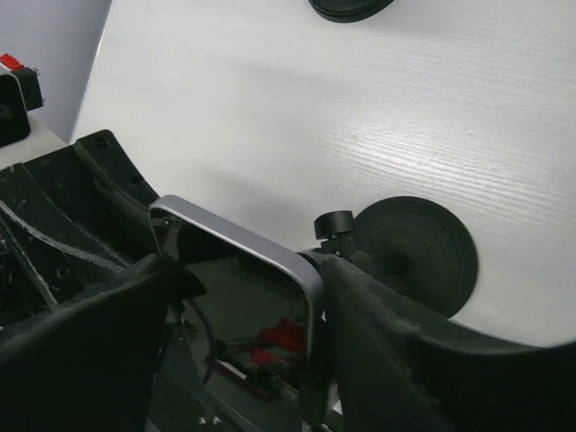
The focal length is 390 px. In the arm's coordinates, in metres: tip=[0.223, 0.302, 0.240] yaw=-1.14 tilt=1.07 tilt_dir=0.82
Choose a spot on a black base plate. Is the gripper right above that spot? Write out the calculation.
Black base plate: at (416, 238)
Spot straight below the gripper: (395, 253)
Error right in the picture ≈ 0.017 m
Error up in the picture ≈ 0.013 m
Picture right, in the arm's axes = (cos(yaw), sin(yaw)) = (cos(-1.14), sin(-1.14)) = (0.418, -0.909)
Picture up, in the arm's axes = (-sin(yaw), cos(yaw)) = (0.909, 0.418)
Move = error right × picture right + error up × picture up = 0.017 × (0.418, -0.909) + 0.013 × (0.909, 0.418) = (0.019, -0.010) m
New position = tip + move = (0.223, 0.302) + (0.019, -0.010) = (0.242, 0.292) m
Distance to move = √(0.019² + (-0.010)²) = 0.021 m
Lined up (within 0.02 m)? 0.021 ≥ 0.02, so no
